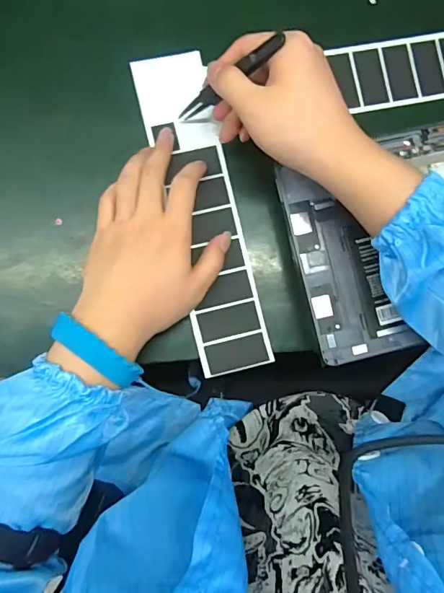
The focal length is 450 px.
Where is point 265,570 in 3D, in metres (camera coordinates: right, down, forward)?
(0.025, 0.157, 0.258)

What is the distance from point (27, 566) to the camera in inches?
11.85

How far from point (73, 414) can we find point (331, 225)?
23.7 centimetres

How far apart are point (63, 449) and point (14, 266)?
0.161m

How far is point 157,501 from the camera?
0.291m

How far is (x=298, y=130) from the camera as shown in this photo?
29.6cm

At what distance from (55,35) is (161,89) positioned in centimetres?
11.7

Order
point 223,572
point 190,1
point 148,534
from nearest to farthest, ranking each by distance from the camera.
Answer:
point 223,572 → point 148,534 → point 190,1

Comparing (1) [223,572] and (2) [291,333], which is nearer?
(1) [223,572]

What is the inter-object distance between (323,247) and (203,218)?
101 millimetres

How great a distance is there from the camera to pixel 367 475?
0.305 metres

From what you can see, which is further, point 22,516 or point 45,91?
point 45,91

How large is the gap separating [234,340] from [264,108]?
17.7 centimetres

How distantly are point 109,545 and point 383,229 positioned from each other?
0.255 meters

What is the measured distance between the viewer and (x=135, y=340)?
1.034ft

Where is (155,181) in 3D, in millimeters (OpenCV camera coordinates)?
(-51, -88, 346)

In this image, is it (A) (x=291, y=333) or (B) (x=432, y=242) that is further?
(A) (x=291, y=333)

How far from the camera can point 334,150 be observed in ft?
0.965

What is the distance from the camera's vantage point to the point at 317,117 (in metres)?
0.293

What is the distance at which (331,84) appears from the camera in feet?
0.979

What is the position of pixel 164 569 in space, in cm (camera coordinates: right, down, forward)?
(-3.1, 14.9, 24.6)

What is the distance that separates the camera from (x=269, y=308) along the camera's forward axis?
373mm

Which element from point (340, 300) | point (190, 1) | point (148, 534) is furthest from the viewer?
point (190, 1)
